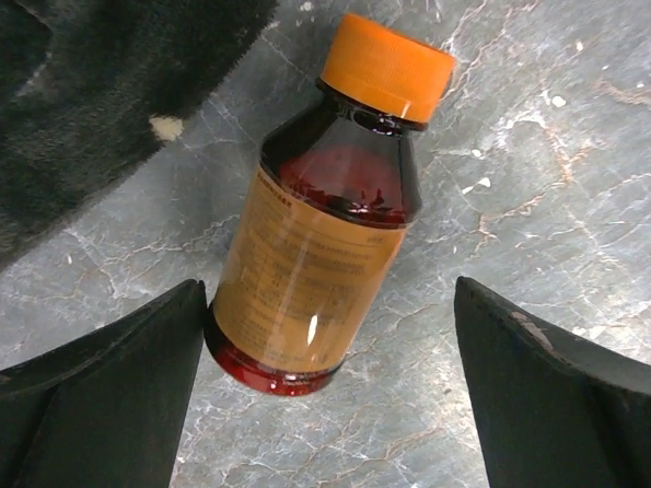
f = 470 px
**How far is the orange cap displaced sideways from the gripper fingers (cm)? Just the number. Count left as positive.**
-1.3

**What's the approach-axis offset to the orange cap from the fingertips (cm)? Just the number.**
1.0

